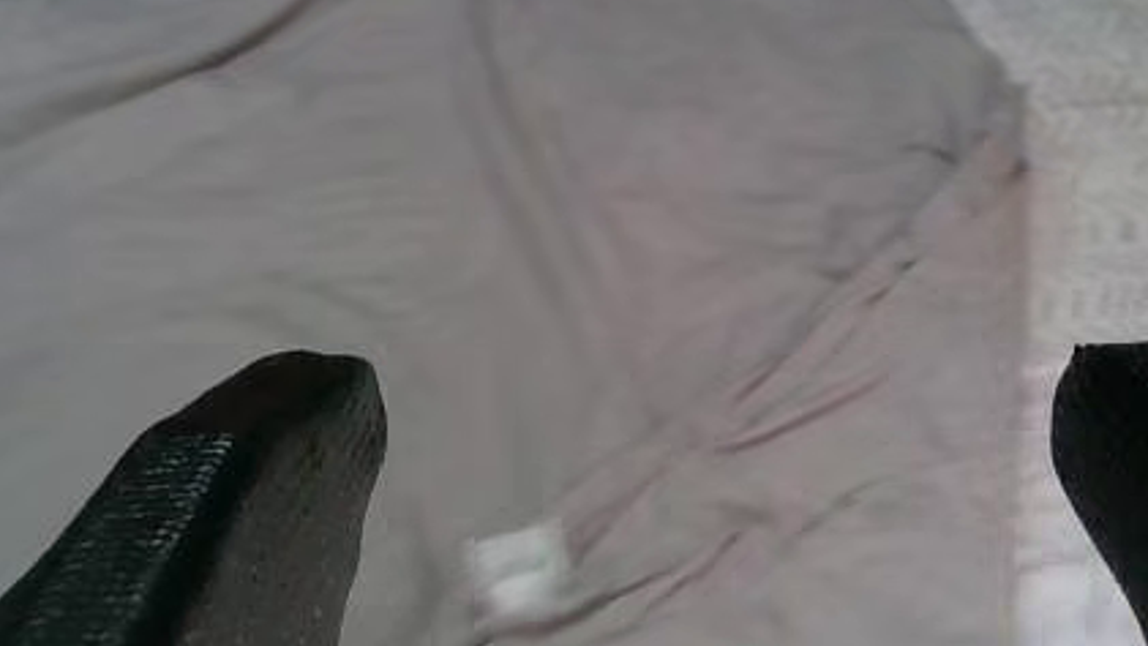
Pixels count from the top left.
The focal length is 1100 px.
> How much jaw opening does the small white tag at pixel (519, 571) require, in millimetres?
38
